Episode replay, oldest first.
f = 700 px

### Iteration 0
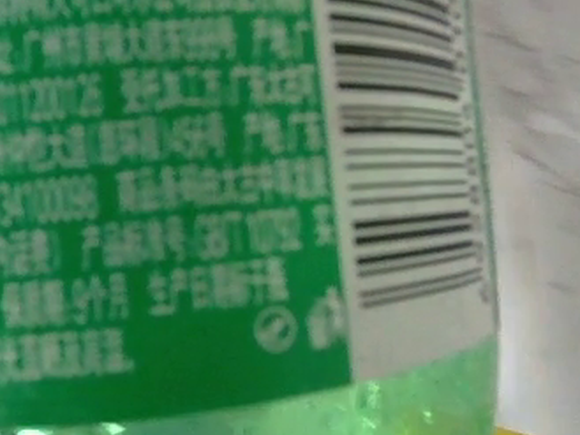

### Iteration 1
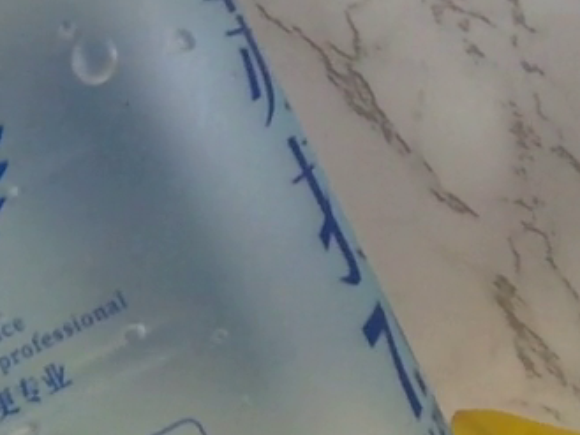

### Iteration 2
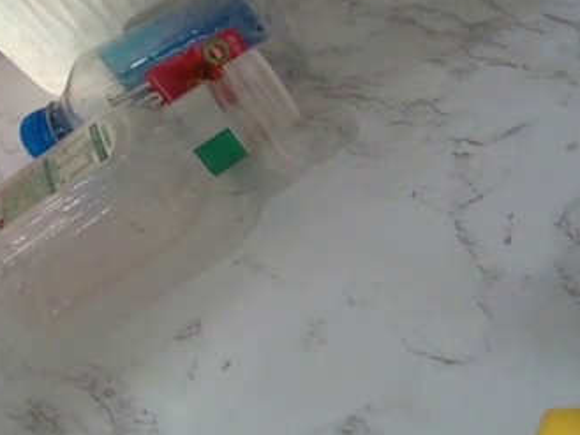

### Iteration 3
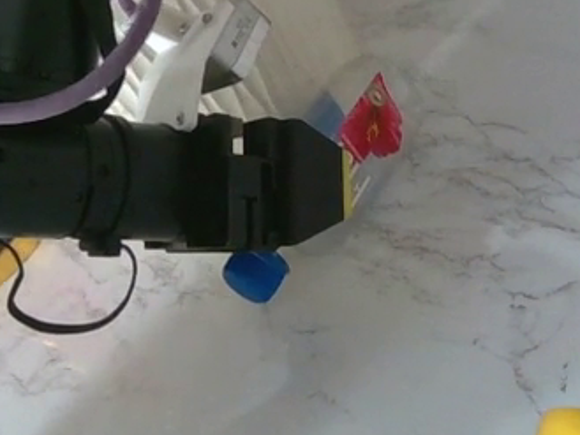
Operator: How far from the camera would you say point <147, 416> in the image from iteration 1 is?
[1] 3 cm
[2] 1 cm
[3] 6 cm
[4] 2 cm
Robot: 3
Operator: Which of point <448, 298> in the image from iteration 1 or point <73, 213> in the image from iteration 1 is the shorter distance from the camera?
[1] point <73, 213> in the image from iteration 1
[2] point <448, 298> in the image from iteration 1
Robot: 1
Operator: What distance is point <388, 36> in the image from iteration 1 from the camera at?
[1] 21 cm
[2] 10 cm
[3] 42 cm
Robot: 2
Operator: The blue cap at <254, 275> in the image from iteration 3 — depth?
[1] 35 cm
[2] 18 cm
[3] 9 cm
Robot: 1
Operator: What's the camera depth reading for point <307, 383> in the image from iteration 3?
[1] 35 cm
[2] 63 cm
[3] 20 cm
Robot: 1
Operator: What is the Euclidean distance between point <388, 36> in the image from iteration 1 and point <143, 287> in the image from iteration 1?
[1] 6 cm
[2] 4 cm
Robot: 1
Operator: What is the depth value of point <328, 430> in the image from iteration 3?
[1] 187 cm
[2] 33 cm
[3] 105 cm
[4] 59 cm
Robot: 2
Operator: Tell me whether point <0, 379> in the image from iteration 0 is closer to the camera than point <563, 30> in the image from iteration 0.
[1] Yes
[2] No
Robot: 1
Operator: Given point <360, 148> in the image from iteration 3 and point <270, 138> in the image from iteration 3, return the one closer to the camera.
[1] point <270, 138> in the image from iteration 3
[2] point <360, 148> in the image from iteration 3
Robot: 1
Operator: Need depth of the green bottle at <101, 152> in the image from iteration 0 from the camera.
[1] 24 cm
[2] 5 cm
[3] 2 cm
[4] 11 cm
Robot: 2
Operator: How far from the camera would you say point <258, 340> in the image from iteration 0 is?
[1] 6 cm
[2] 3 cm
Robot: 1
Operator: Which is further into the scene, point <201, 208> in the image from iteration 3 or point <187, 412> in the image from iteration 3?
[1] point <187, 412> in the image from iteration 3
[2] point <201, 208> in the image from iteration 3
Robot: 1
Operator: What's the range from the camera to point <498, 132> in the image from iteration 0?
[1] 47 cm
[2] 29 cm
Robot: 2
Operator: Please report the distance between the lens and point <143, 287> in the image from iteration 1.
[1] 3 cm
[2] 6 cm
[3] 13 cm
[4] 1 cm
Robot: 2
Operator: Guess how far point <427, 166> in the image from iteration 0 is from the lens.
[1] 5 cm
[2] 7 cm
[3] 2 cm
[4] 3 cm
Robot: 2
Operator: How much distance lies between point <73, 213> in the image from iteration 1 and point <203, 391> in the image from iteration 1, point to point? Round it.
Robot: 2 cm.
